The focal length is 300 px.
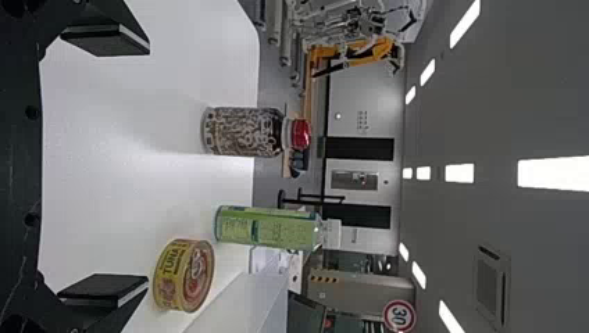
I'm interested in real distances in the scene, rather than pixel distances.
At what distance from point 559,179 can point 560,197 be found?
0.491 ft

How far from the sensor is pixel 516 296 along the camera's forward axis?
9.851 feet

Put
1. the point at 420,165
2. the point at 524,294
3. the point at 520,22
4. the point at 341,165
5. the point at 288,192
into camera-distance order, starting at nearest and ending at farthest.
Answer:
the point at 524,294
the point at 520,22
the point at 288,192
the point at 420,165
the point at 341,165

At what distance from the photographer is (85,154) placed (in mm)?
221

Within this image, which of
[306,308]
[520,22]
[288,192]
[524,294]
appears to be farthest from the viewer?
[288,192]

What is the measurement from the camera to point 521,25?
3239mm

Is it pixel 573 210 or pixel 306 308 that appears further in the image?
pixel 573 210

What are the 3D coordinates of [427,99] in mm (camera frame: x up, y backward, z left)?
(1633, -7358, -3250)

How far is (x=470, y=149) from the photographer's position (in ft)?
14.674

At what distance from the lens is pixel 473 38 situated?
463.9 cm

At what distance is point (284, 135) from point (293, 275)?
1.479 metres

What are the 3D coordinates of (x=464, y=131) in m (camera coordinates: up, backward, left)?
(0.546, -4.735, -2.690)

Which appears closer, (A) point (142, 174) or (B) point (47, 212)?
(B) point (47, 212)

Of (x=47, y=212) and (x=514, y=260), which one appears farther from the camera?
(x=514, y=260)

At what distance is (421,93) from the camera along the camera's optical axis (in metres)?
7.961

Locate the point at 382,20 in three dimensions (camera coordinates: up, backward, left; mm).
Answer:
(1675, -3434, -1009)

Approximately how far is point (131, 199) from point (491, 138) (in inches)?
174.64

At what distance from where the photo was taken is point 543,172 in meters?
2.675

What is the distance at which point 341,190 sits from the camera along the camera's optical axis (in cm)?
1074.2

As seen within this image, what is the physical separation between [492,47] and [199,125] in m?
4.707

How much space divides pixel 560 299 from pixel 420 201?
16.926 feet

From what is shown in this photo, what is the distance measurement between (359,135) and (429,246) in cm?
517.3

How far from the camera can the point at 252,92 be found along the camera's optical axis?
58.4 cm
